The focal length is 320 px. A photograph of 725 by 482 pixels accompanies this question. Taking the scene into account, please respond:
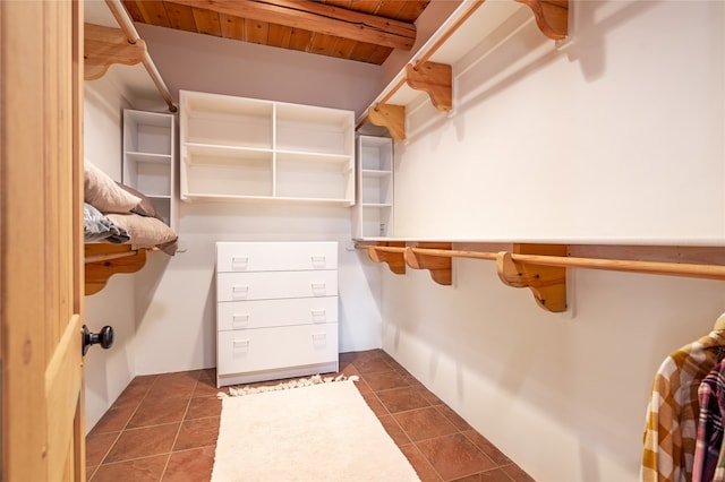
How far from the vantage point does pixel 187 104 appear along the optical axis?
2166 mm

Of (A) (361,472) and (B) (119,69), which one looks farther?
(B) (119,69)

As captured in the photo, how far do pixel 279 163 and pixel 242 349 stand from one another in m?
1.39

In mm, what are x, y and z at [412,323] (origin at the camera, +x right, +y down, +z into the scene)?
(359, 585, 2262)

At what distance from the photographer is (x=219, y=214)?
243 centimetres

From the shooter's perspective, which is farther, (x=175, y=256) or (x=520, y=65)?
(x=175, y=256)

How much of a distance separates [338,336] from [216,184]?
4.89 ft

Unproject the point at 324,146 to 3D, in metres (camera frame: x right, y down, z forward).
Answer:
(-0.31, -0.78, 2.63)

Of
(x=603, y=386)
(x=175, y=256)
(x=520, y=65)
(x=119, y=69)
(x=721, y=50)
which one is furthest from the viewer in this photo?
(x=175, y=256)

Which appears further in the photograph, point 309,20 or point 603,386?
point 309,20

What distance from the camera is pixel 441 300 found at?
6.24 ft

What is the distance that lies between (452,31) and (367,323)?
2180mm

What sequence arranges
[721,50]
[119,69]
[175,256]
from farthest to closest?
[175,256]
[119,69]
[721,50]

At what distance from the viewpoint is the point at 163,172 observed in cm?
230

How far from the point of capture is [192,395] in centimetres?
200

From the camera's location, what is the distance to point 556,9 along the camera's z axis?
1082 mm

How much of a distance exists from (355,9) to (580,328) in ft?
7.70

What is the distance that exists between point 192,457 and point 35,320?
148cm

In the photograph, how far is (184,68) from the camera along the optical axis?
2.33 m

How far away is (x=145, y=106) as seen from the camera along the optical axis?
2262 millimetres

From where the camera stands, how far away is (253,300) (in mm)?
2129

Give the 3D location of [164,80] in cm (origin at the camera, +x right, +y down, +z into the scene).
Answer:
(-143, -116, 230)

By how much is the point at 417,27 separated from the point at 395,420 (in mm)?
2577
